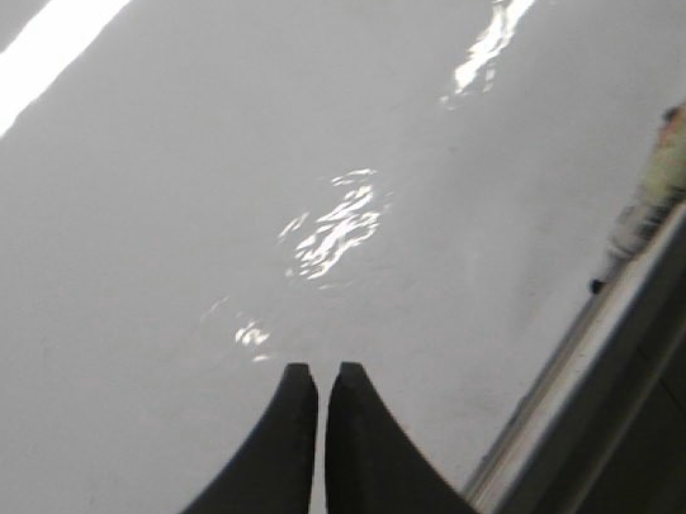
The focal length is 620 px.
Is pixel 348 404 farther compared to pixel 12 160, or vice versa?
pixel 12 160

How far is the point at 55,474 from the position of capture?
0.29 metres

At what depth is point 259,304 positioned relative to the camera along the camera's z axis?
0.31 metres

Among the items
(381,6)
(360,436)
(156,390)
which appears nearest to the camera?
(360,436)

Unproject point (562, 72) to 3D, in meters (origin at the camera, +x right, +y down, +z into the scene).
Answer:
(0.123, -0.103, 0.352)

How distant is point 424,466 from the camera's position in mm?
81

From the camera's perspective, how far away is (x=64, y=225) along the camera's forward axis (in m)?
0.31

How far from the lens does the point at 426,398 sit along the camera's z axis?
317 mm

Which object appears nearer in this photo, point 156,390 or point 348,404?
point 348,404

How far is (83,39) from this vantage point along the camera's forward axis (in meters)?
0.32

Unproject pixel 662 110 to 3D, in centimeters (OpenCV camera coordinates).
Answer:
(17.8, -8.2, 35.6)

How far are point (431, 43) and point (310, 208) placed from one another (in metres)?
0.12

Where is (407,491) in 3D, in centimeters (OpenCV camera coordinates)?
(0.7, 2.7, 7.4)

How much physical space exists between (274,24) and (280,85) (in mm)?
35

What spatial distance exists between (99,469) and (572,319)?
0.802 feet

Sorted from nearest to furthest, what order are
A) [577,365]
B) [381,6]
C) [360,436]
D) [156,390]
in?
[360,436] < [156,390] < [577,365] < [381,6]

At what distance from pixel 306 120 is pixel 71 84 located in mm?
123

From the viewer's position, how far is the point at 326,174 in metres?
0.33

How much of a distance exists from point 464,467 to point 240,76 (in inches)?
9.10

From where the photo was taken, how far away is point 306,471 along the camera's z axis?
0.08 meters

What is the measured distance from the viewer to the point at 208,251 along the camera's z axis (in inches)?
12.38

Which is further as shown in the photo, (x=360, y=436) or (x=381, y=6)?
(x=381, y=6)

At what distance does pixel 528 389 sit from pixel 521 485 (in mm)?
46
